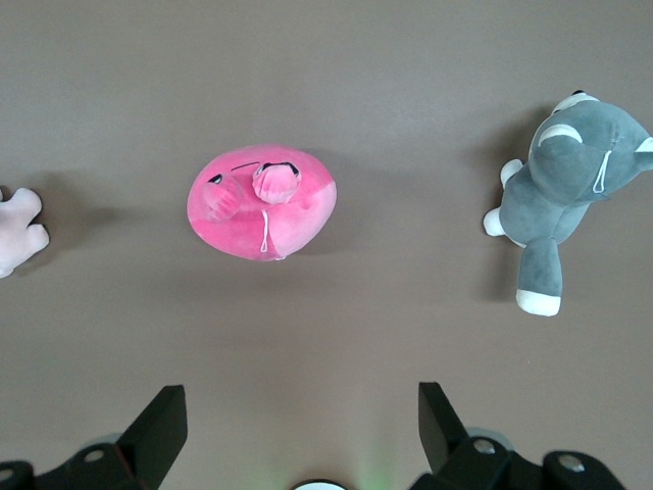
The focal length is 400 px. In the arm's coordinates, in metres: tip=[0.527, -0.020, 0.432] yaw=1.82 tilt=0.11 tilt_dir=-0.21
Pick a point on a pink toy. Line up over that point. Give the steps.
Pink toy: at (262, 201)
Spot straight below the gripper: (332, 224)
Gap right in the image ≈ -0.072 m
Gap up in the image ≈ 0.049 m
Image right, in the arm's axes = (cos(yaw), sin(yaw)) = (cos(1.82), sin(1.82)) = (-0.247, 0.969)
Image up, in the arm's axes = (-sin(yaw), cos(yaw)) = (-0.969, -0.247)
Move = gap right * image right + gap up * image up = -0.072 * (-0.247, 0.969) + 0.049 * (-0.969, -0.247) = (-0.030, -0.082) m
Goal = tip + move = (0.527, -0.020) + (-0.030, -0.082) = (0.497, -0.102) m
Distance to move = sqrt((-0.030)^2 + (-0.082)^2) = 0.087 m
Lined up before the move (within 0.02 m)? 0.087 >= 0.02, so no
